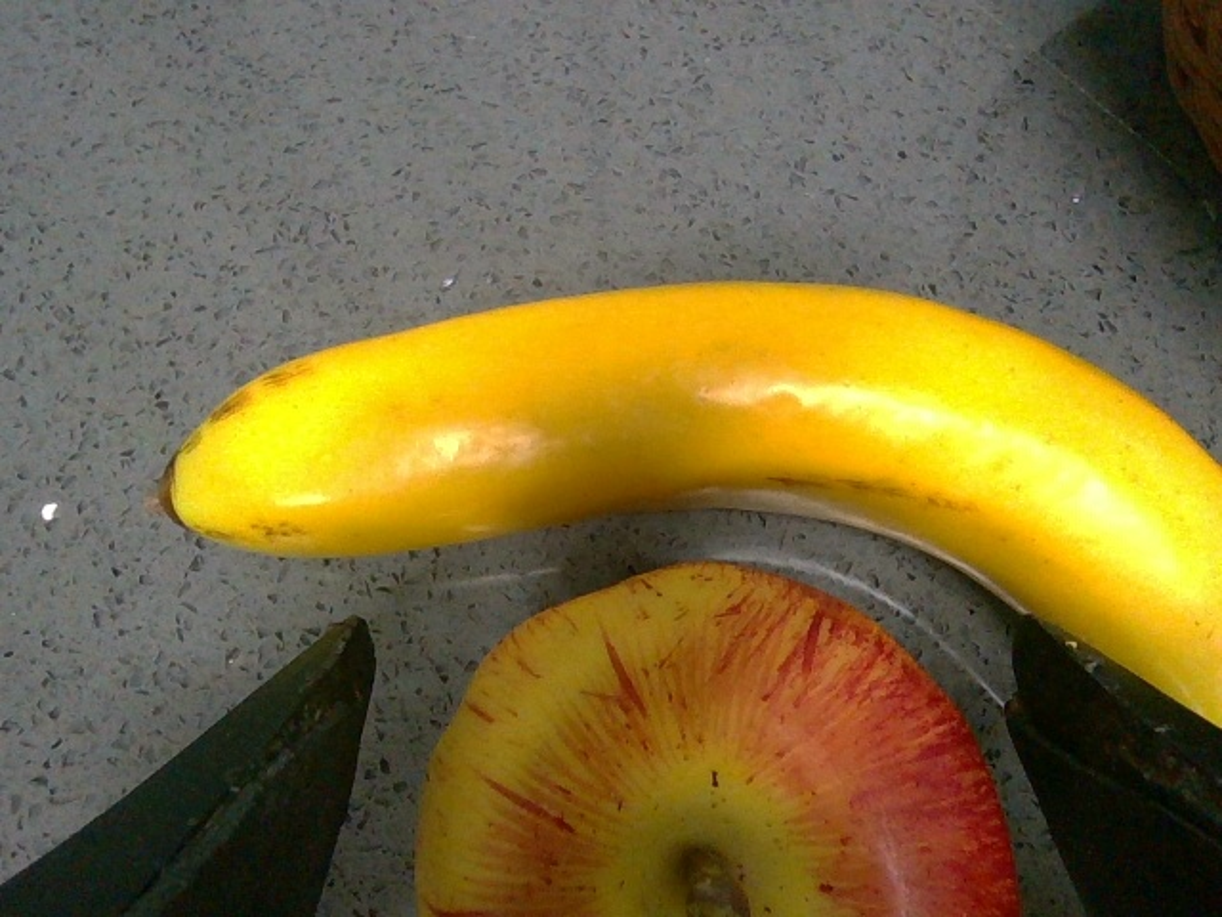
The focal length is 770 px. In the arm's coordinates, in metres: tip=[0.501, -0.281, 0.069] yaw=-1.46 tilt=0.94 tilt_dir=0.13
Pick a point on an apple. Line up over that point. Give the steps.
Apple: pixel (716, 767)
Where the gripper would land: (676, 630)
Gap right in the image ≈ 0.002 m
Gap up in the image ≈ -0.018 m
Image right, in the arm's axes = (cos(yaw), sin(yaw)) = (cos(-1.46), sin(-1.46)) = (0.111, -0.994)
Image up, in the arm's axes = (-sin(yaw), cos(yaw)) = (0.994, 0.111)
Move = gap right * image right + gap up * image up = 0.002 * (0.111, -0.994) + (-0.018) * (0.994, 0.111) = (-0.018, -0.004) m
Goal = tip + move = (0.501, -0.281) + (-0.018, -0.004) = (0.483, -0.285) m
Distance to move = sqrt((-0.018)^2 + (-0.004)^2) = 0.018 m
Lined up before moving (within 0.02 m)? 0.018 < 0.02, so yes
